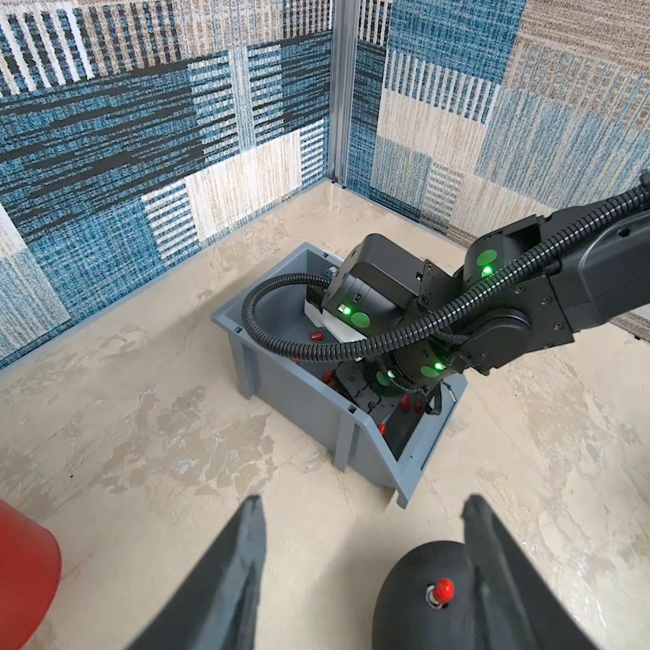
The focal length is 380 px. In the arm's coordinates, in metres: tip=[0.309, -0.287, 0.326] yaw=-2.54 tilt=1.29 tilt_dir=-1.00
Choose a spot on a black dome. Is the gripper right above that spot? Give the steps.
Black dome: pixel (405, 617)
Going straight down, the gripper lands: below the picture
Offset right in the picture ≈ 0.044 m
Offset up in the picture ≈ 0.015 m
Picture right, in the arm's axes = (cos(yaw), sin(yaw)) = (cos(-2.54), sin(-2.54)) = (-0.824, -0.566)
Picture up, in the arm's axes = (-sin(yaw), cos(yaw)) = (0.566, -0.824)
Move = offset right × picture right + offset up × picture up = 0.044 × (-0.824, -0.566) + 0.015 × (0.566, -0.824) = (-0.028, -0.037) m
New position = tip + move = (0.309, -0.287) + (-0.028, -0.037) = (0.281, -0.324) m
Length of the move = √((-0.028)² + (-0.037)²) = 0.046 m
Lined up (within 0.02 m)? 0.046 ≥ 0.02, so no
